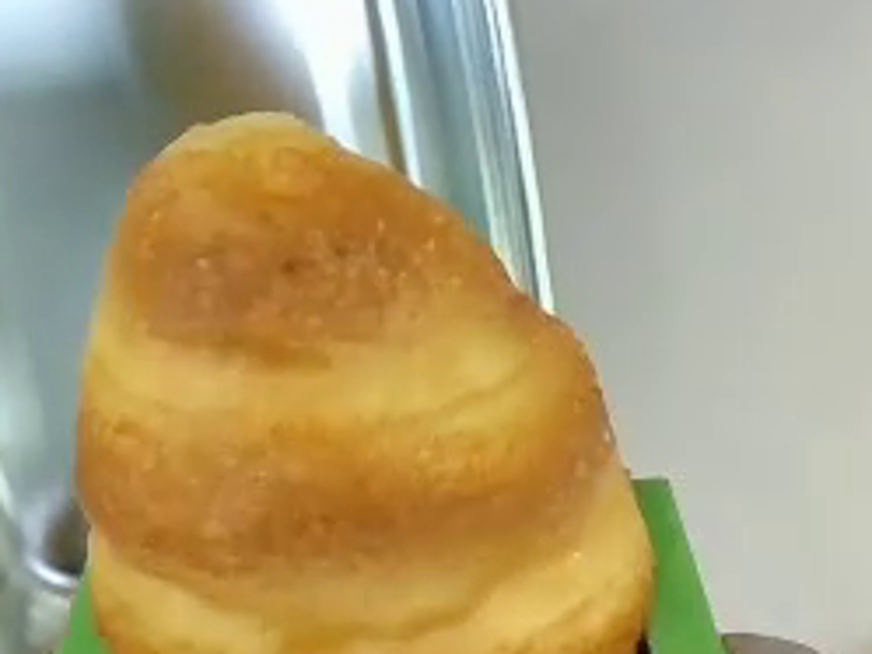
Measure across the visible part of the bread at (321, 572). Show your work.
Actual span ≈ 5.0 cm
Endpoints: (101, 617), (636, 510)
Apparent span = √((636 − 101)² + (617 − 510)²) = 546 px
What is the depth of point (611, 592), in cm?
10.9
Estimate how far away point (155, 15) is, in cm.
23.0
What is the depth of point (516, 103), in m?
0.188
